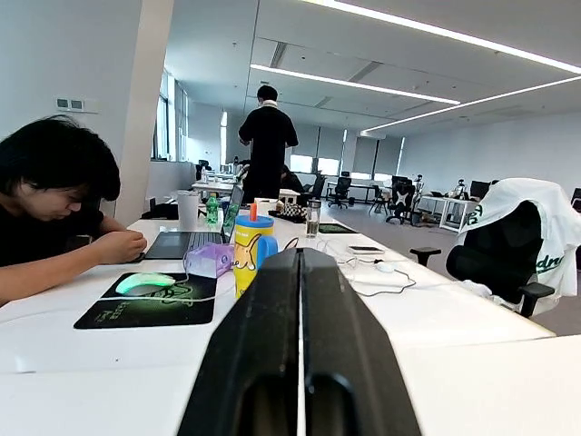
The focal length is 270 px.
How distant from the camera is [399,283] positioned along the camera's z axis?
84.7 cm

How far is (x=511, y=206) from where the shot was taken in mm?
1479

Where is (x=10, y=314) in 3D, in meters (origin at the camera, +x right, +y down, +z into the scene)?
(-0.544, 0.146, 0.515)

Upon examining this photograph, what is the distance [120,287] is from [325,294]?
0.706 m

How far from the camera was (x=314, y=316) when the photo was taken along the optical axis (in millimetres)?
62

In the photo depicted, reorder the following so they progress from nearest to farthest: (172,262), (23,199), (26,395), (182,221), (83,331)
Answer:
(26,395), (83,331), (23,199), (172,262), (182,221)

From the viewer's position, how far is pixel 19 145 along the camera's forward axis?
602 millimetres

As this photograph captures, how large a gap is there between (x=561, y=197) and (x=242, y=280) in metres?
1.589

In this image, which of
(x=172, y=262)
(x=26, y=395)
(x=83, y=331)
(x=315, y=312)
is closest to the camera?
(x=315, y=312)

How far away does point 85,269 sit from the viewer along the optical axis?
2.193 feet

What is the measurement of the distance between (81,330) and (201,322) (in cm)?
20.7

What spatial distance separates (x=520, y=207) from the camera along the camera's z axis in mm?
1480

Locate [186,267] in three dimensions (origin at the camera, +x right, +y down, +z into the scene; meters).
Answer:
(-0.311, 0.085, 0.780)

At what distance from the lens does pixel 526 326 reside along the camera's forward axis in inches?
26.03

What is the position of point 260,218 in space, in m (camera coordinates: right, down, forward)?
(-0.080, -0.042, 0.604)

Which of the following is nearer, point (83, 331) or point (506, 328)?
point (83, 331)

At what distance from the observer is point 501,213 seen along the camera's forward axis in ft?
4.996

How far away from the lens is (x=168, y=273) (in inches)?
29.94

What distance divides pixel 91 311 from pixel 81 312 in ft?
0.055

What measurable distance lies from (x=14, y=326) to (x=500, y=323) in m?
1.013

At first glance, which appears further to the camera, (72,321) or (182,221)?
(182,221)

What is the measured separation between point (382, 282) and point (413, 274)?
17.2 cm

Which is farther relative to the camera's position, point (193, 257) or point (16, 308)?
point (193, 257)
